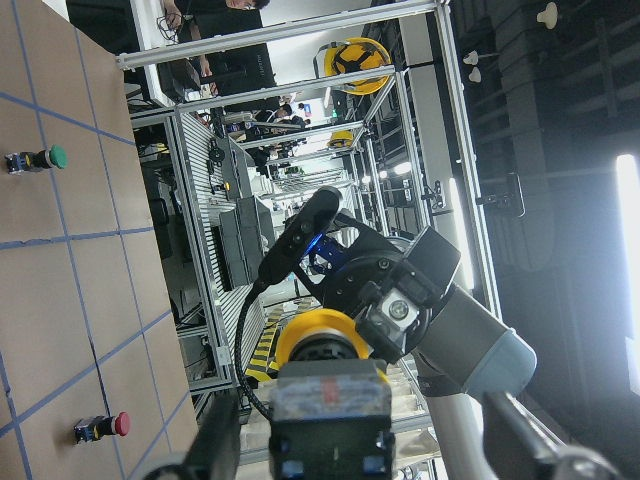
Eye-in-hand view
Need to know if the spot at (128, 270) is further from the camera than the spot at (447, 30). (yes/no)
no

What is the true 3D distance from the spot at (128, 270) to the spot at (7, 172)? Answer in a sentence.
A straight line from the spot at (128, 270) to the spot at (7, 172) would be 38.5 centimetres long.

How far back from the spot at (414, 244) is the spot at (202, 47) along the optical axis? Answer in a sentence.
The distance from the camera to the spot at (202, 47) exceeds that to the spot at (414, 244) by 104.2 centimetres.

How far is the spot at (481, 253) located from the spot at (136, 266)? Answer in a sentence.
In the real scene, the spot at (481, 253) and the spot at (136, 266) are separated by 94.6 centimetres, point to point.

The spot at (7, 172) — depth? Tell me briefly.
The depth of the spot at (7, 172) is 68.9 centimetres.

Is the spot at (136, 266) at less than 60 centimetres from the camera? (yes/no)
no

